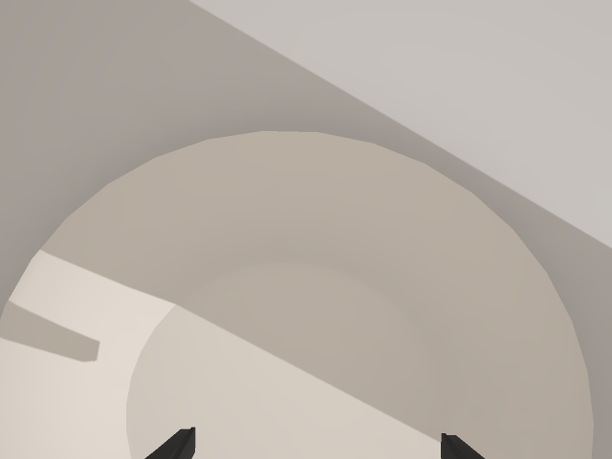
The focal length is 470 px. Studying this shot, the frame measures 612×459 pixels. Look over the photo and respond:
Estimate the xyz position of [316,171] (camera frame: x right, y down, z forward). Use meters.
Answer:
(0.003, -0.017, 0.140)

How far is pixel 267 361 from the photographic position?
154 millimetres

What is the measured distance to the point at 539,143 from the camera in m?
0.152

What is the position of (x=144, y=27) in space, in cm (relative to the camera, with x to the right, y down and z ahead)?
(-5.2, -6.5, 15.2)

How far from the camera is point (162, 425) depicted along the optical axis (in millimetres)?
156

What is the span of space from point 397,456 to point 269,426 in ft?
0.142

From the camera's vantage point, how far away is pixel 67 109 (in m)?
0.154

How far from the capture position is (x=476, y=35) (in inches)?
5.93

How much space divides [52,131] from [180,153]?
0.164ft

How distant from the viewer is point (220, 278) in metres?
0.152

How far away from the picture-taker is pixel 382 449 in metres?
0.155

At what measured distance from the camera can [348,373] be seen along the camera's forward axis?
0.154m

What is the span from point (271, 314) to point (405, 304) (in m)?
0.043

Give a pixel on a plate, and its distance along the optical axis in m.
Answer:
(289, 316), 0.153 m

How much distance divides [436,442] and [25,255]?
0.489 feet
